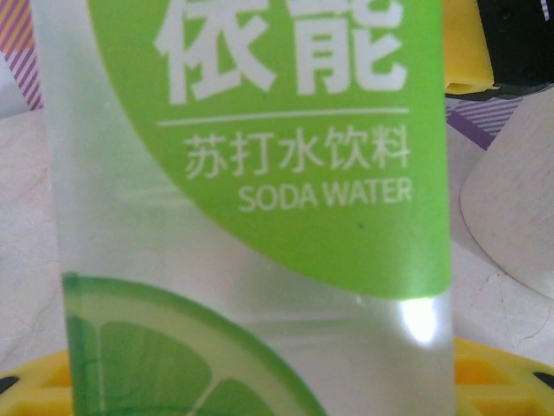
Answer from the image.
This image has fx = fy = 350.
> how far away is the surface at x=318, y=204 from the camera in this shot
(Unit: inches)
2.1 in
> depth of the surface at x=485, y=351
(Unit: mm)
71 mm
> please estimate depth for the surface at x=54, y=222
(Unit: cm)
36.7 cm
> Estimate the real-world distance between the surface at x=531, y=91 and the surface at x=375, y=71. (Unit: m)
0.129 m
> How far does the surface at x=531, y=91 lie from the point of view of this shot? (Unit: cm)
14.2 cm
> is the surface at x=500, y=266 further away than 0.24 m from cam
yes
